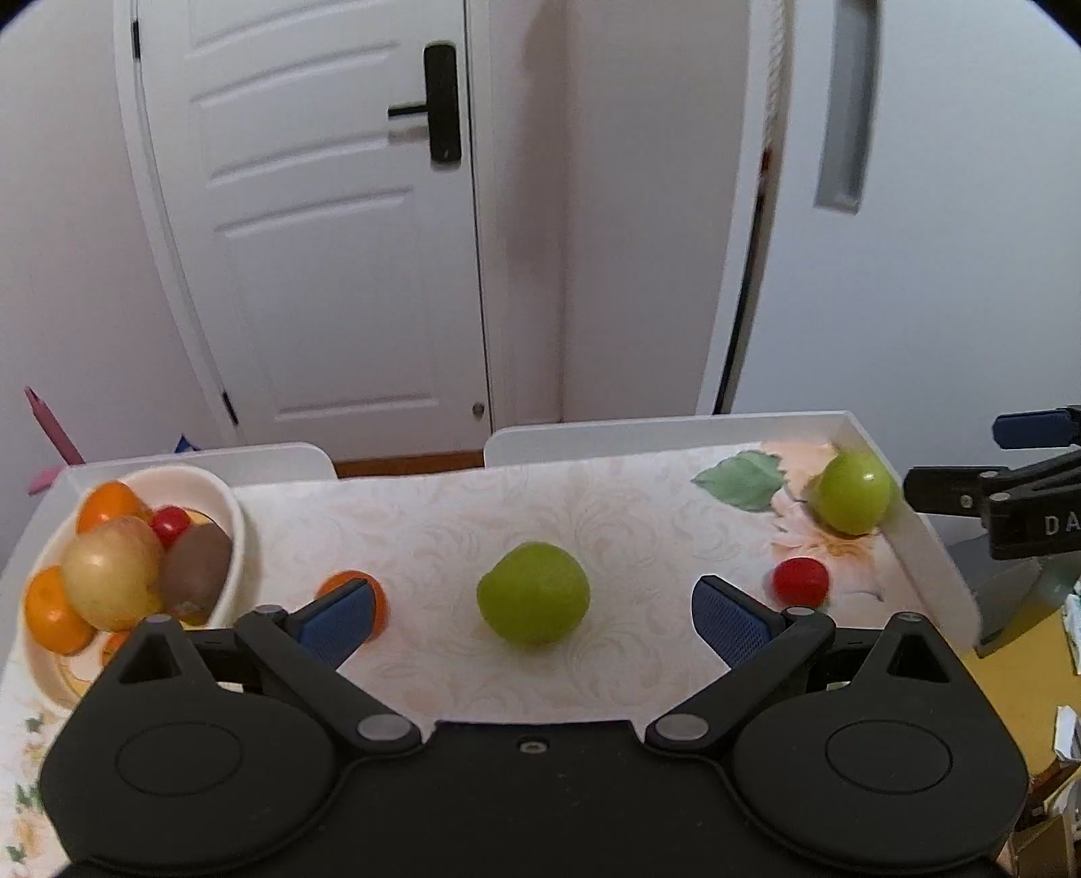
Operator: Please say whether the red tomato at (x=170, y=523) appears left or right of the green apple at (x=534, y=596) in the photo.
Robot: left
Operator: Pretend the robot grabs the green apple at (x=534, y=596) and brings it to the white bowl at (x=159, y=485). Does the gripper carry it left or right in the frame?
Robot: left
Operator: Is the green apple at (x=534, y=596) too wide to fit between gripper fingers opened all the way to 0.1 metres? Yes or no?
Robot: no
